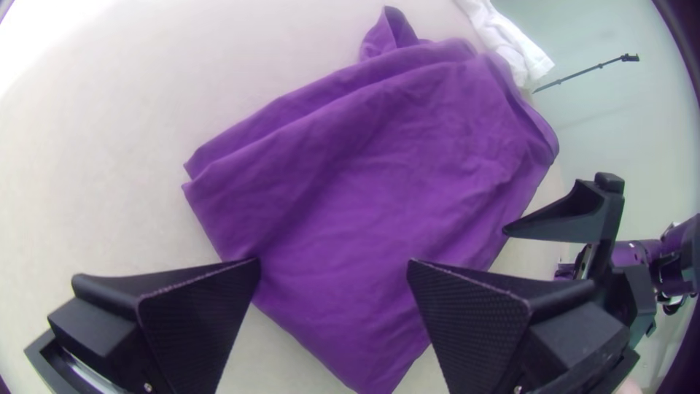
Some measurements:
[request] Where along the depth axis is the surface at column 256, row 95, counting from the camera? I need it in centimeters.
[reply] 14.0cm
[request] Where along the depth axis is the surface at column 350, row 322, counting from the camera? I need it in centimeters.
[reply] 10.5cm
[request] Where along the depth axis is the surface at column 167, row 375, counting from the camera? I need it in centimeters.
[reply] 4.1cm
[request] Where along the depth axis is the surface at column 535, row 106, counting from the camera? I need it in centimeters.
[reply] 38.7cm
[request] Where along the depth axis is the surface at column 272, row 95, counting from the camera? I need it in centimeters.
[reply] 14.4cm
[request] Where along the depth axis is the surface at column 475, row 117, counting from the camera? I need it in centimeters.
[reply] 14.5cm
